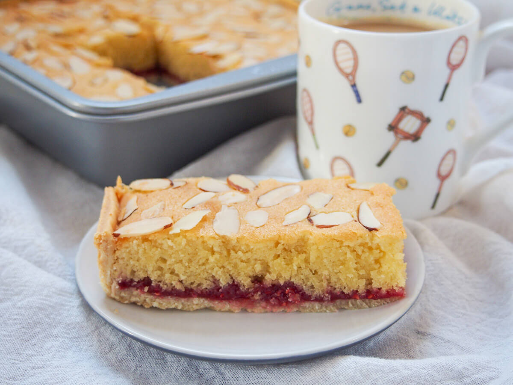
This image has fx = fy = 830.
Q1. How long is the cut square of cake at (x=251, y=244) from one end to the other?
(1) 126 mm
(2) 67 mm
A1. (1) 126 mm

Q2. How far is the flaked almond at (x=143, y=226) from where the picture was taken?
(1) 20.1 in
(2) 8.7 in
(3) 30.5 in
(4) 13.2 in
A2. (4) 13.2 in

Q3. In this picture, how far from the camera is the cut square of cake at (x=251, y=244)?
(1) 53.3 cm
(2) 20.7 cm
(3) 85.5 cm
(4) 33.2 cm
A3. (4) 33.2 cm

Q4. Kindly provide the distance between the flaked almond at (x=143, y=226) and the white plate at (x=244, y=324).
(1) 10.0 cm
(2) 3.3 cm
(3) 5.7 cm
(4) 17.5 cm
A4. (3) 5.7 cm

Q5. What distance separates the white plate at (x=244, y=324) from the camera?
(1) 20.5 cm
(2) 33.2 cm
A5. (2) 33.2 cm

